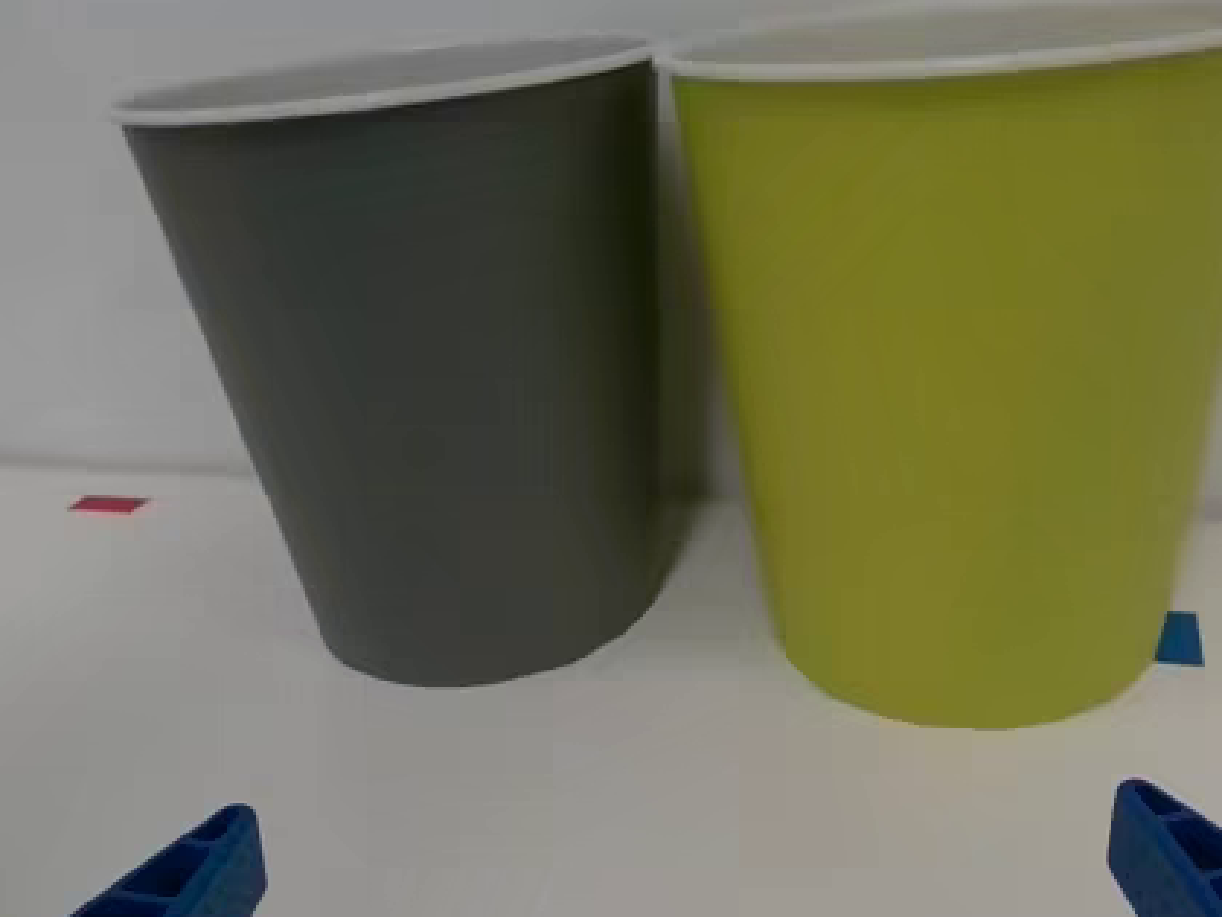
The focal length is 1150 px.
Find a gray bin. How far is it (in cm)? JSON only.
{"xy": [437, 342], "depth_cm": 39.0}
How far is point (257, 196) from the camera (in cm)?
35.9
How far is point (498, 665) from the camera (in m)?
0.464
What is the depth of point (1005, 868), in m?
0.353
